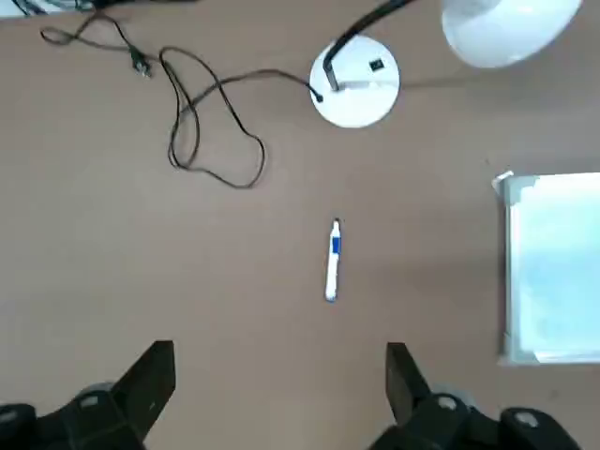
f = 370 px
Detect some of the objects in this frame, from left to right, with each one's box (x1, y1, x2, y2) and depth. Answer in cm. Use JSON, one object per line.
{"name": "black power cord", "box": [40, 10, 322, 189], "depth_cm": 60.6}
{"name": "white desk lamp", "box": [310, 0, 582, 128], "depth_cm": 56.7}
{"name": "white marker", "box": [325, 218, 341, 303], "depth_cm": 59.2}
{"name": "clear plastic container", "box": [497, 173, 600, 364], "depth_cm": 55.7}

